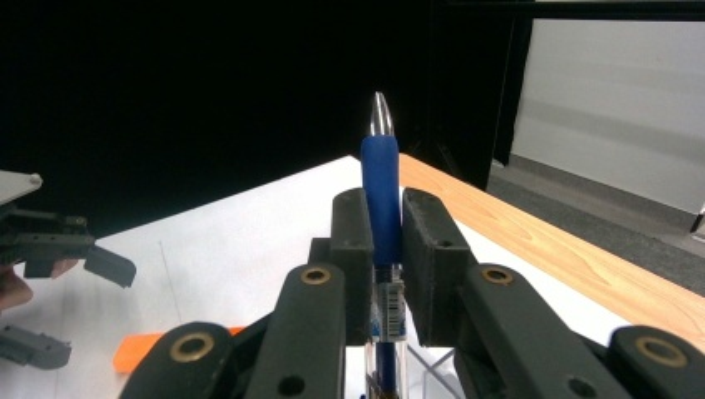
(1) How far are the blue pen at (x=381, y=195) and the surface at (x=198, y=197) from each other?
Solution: Around 42.8 inches.
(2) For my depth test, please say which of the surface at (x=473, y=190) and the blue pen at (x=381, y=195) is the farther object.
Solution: The surface at (x=473, y=190).
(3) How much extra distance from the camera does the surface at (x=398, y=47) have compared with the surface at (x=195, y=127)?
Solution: Around 10.3 inches.
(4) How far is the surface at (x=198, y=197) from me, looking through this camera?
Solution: Around 42.4 inches.
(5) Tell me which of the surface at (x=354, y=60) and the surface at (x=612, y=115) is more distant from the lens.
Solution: The surface at (x=612, y=115).
